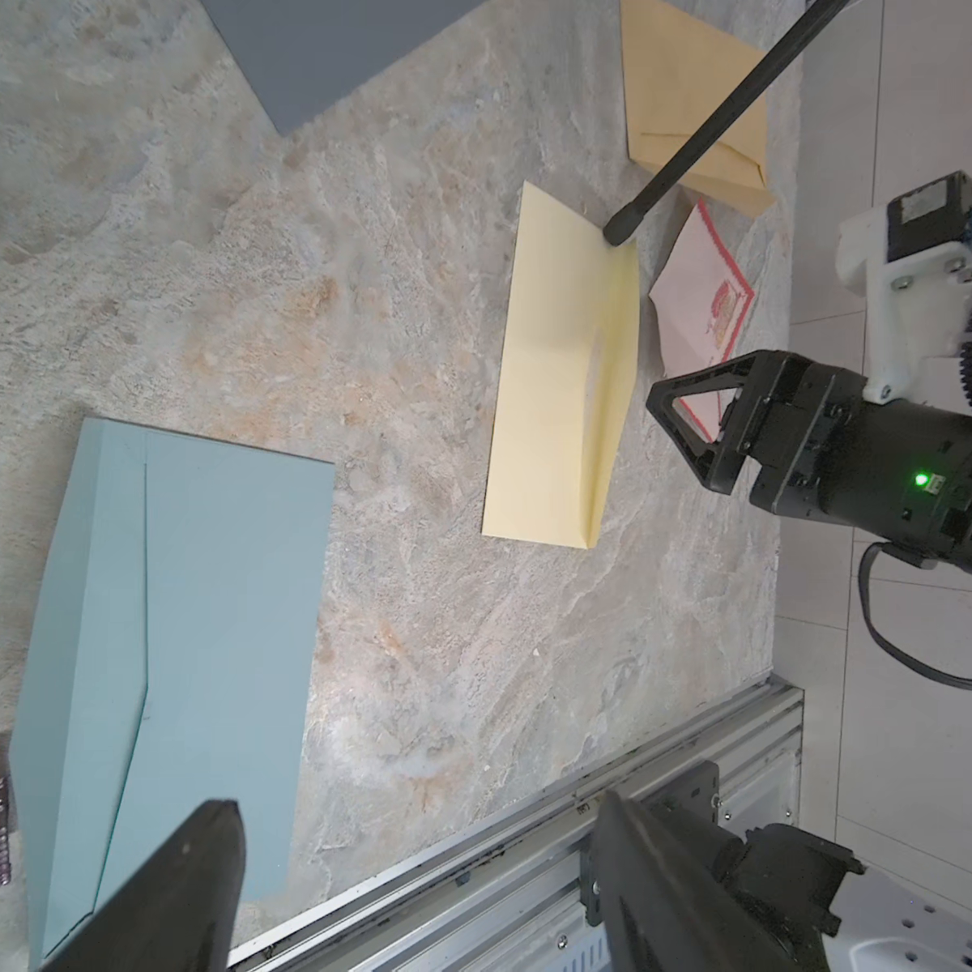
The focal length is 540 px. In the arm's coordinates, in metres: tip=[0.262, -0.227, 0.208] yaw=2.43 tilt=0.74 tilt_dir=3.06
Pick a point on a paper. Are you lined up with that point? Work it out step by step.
Paper: at (571, 329)
Going straight down, the gripper lands at: (176, 607)
Offset right in the image ≈ 0.265 m
Offset up in the image ≈ 0.154 m
Image right, in the arm's axes = (cos(yaw), sin(yaw)) = (cos(2.43), sin(2.43)) = (-0.757, 0.653)
Image up, in the arm's axes = (-sin(yaw), cos(yaw)) = (-0.653, -0.757)
Move = offset right · image right + offset up · image up = 0.265 · (-0.757, 0.653) + 0.154 · (-0.653, -0.757) = (-0.301, 0.056) m
Target = tip + move = (0.262, -0.227) + (-0.301, 0.056) = (-0.039, -0.171) m
Length of the move = √((-0.301)² + 0.056²) = 0.306 m
Lined up (within 0.02 m)? 0.306 ≥ 0.02, so no
